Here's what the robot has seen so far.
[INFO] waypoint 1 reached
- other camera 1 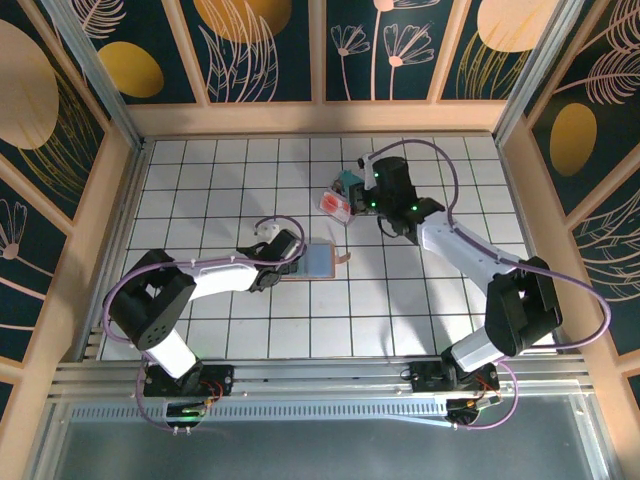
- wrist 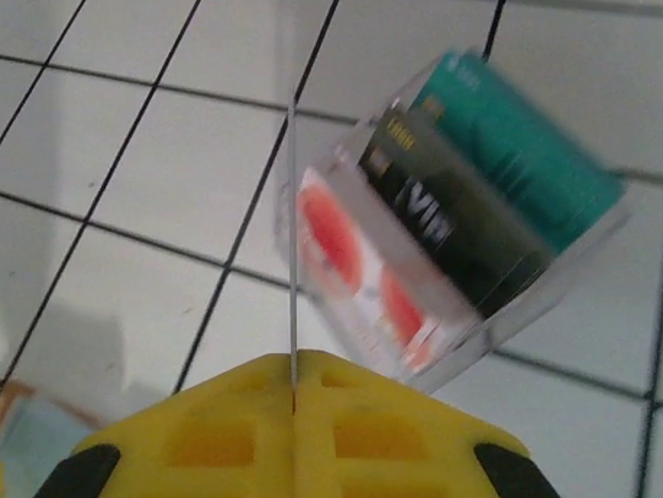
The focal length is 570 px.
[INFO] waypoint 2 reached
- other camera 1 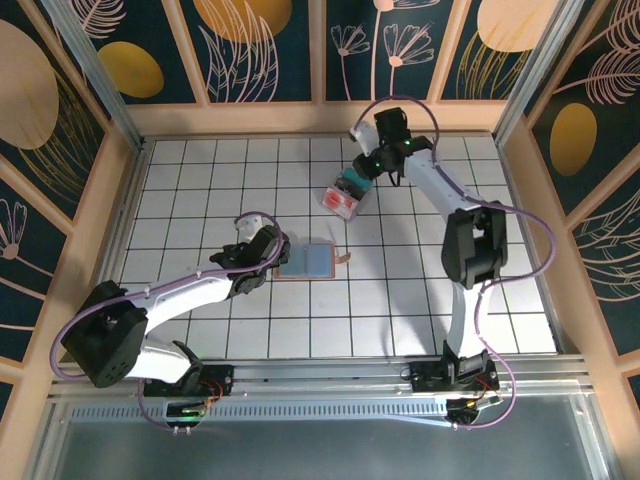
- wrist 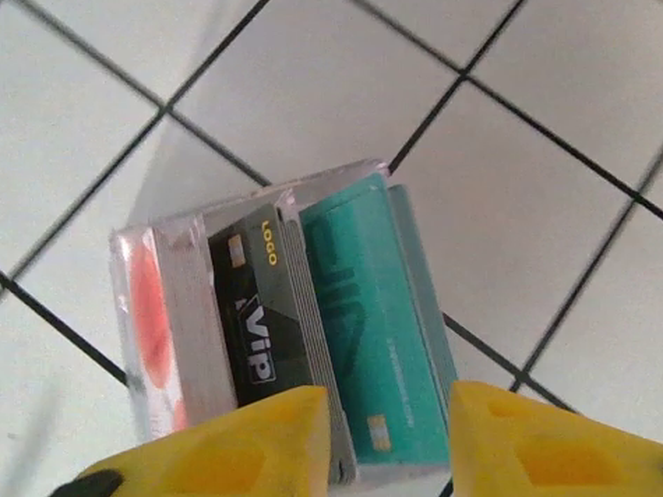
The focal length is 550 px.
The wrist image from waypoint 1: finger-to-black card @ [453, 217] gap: 0.159 m.
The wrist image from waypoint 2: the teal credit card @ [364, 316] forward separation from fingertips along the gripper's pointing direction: 0.075 m.
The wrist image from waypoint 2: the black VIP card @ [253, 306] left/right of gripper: Left.
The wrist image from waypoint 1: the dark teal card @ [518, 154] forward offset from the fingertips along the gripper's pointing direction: 0.139 m.
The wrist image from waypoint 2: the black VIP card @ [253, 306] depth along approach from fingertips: 0.086 m.
